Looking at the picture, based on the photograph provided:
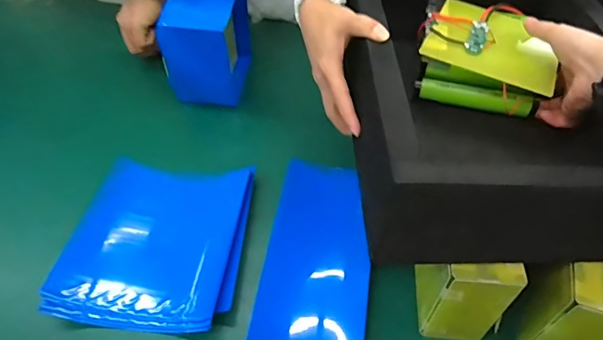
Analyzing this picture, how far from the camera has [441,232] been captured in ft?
1.171

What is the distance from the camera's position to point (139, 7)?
76.2cm

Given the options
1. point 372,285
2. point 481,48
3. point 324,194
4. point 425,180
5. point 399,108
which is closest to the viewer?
point 425,180

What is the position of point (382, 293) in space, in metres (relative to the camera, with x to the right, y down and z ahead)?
(0.100, 0.151, 0.532)

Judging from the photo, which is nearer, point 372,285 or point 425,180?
point 425,180

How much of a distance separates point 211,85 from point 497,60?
43.6cm

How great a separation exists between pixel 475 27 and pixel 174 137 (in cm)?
51.8

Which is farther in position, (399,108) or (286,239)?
(286,239)

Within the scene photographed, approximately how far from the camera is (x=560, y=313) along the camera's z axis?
1.346 feet

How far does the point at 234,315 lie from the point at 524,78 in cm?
42.4

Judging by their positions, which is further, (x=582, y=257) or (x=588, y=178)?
(x=582, y=257)

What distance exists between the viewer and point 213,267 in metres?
0.544

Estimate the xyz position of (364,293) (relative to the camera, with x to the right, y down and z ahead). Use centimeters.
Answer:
(7.6, 14.8, 52.3)

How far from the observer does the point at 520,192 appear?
12.48 inches

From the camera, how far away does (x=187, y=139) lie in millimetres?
781

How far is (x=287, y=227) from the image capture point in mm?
585

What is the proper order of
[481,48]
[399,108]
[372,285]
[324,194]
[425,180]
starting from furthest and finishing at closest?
1. [324,194]
2. [372,285]
3. [481,48]
4. [399,108]
5. [425,180]

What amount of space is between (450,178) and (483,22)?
27.3 cm

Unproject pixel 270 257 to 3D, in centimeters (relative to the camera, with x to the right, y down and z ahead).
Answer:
(-3.8, 11.1, 55.8)

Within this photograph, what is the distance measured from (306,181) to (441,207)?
1.035 feet

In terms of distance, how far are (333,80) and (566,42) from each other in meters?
0.228

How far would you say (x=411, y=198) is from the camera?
0.331 m

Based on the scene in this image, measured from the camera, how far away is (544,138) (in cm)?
49.7
